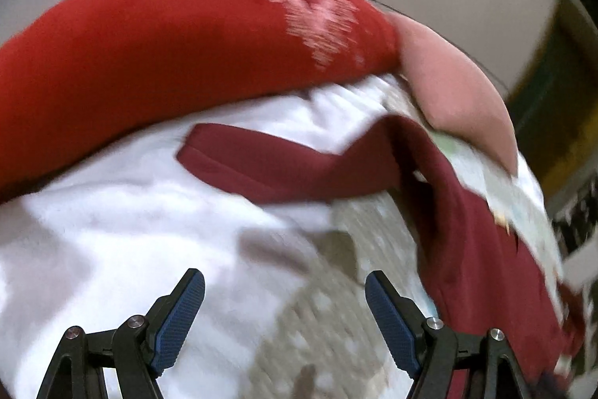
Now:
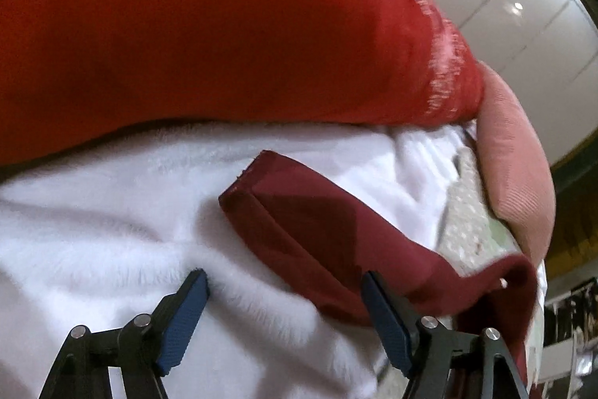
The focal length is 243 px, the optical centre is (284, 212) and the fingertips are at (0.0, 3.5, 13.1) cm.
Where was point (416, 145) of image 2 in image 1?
[328, 96]
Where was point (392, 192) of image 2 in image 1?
[305, 129]
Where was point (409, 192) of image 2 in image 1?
[320, 125]
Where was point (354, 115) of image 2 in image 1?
[254, 88]
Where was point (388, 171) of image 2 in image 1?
[301, 117]
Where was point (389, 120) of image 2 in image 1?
[287, 84]
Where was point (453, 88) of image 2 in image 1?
[344, 43]
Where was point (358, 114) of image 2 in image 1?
[256, 86]
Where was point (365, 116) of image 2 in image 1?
[260, 87]
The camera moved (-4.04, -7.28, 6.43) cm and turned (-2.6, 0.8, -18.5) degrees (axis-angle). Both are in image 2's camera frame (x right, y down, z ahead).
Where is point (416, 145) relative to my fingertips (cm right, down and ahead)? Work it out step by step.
In image 1: (328, 96)
Lens distortion: too large to triangulate
Depth ≈ 24.1 cm
Right of the camera ≈ 15.1 cm
Down from the camera ≈ -7.7 cm
Offset = (right, down, depth) - fingertips = (15.1, -7.7, 24.1) - (0.0, 3.5, 13.1) = (15.1, -11.2, 11.0) cm
Between the fingers? no
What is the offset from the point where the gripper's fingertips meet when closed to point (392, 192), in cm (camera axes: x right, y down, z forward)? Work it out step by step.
In image 1: (305, 129)
Lens distortion: small
Corrected for the turn = (305, 129) rotated by (2.6, -0.8, 18.5) degrees = (329, 127)
Parallax in y = 127 - 192 = -65 px
Pixels from centre = 127 - 212 = -85 px
Depth = (focal length * move down - pixels from centre * move ahead) / parallax = (243 * (-7.28) - (-85) * 6.43) / (-65) = (-1769.04 - (-546.55)) / (-65) = -1222.49 / (-65) = 18.8 cm
Right of the camera ≈ 9.0 cm
Down from the camera ≈ -1.6 cm
Offset = (right, down, depth) - fingertips = (9.0, -1.6, 18.8) - (0.0, 3.5, 13.1) = (9.0, -5.1, 5.7) cm
Between the fingers? no
